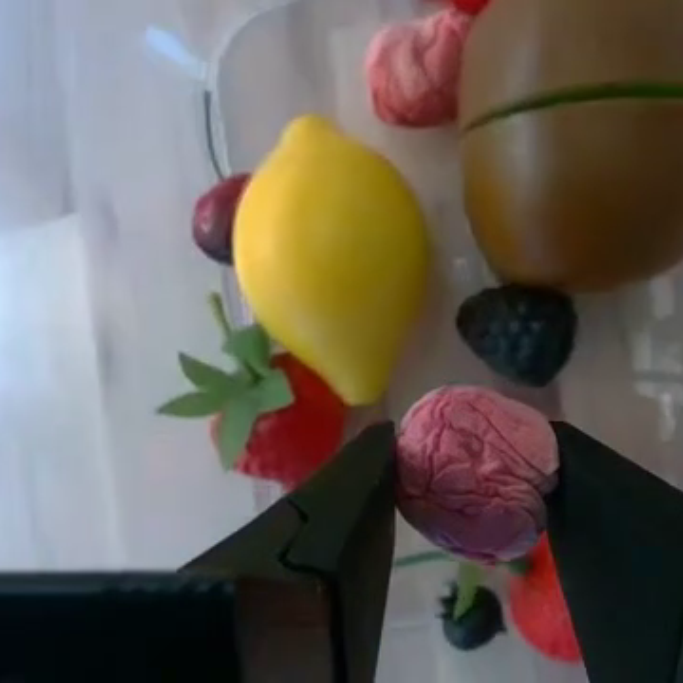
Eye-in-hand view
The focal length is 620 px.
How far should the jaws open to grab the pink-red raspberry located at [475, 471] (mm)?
Approx. 24 mm.

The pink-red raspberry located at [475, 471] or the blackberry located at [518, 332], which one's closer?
The pink-red raspberry.

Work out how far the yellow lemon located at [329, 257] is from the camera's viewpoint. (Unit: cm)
Approx. 12.7 cm.

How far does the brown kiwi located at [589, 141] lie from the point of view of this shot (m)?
Approx. 0.103 m.

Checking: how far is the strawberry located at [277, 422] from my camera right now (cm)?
Approx. 15.3 cm.

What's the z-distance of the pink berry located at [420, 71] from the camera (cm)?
Approx. 13.5 cm.

